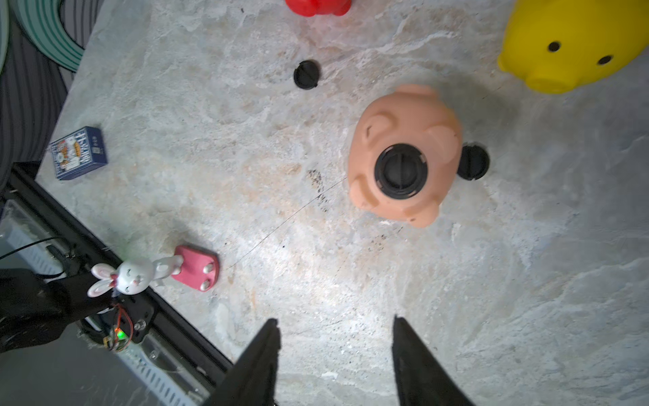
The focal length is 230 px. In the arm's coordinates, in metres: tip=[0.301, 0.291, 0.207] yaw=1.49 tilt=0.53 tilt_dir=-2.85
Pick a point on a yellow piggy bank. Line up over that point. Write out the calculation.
Yellow piggy bank: pixel (571, 41)
Going straight down, the gripper lands at: (364, 246)
Offset right in the image: about 0.164 m
Offset up in the image: about 0.168 m
Image right, in the arm's axes = (cos(yaw), sin(yaw)) = (cos(1.49), sin(1.49)) = (0.081, 0.997)
Image up, in the arm's axes = (-sin(yaw), cos(yaw)) = (-0.997, 0.081)
Move = offset right * image right + offset up * image up = 0.164 * (0.081, 0.997) + 0.168 * (-0.997, 0.081) = (-0.154, 0.177) m
Target = tip + move = (0.301, 0.291) + (-0.154, 0.177) = (0.147, 0.468) m
Distance to move = sqrt((-0.154)^2 + 0.177^2) = 0.235 m
Lined up before moving (within 0.02 m)? 0.235 >= 0.02, so no
